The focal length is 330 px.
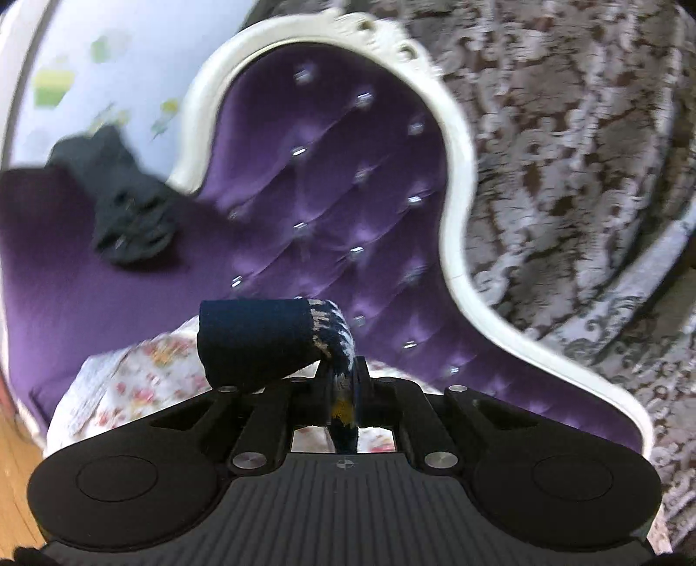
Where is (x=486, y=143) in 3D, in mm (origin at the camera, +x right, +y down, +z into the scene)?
(257, -269, 500)

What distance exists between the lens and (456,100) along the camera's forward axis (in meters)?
0.473

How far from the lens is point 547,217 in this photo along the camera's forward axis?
52.5cm

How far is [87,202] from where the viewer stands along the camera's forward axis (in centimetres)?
22.1

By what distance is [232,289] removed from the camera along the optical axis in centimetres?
47.7

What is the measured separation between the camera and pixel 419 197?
0.488 metres

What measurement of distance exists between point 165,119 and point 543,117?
1.984ft

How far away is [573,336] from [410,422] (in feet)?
1.900

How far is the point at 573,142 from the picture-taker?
1.279ft

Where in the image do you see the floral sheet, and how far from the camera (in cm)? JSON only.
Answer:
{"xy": [130, 375], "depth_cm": 28.1}

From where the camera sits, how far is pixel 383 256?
50.9 centimetres

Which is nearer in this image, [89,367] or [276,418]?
[276,418]

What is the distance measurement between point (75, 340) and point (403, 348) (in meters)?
0.483

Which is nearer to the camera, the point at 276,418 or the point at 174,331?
the point at 276,418

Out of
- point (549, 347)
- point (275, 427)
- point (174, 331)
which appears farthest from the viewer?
point (549, 347)

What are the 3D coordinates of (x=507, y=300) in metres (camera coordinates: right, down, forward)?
(0.321, 0.015, 0.580)

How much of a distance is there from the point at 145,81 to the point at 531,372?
0.809 metres

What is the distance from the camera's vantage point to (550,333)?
515 mm
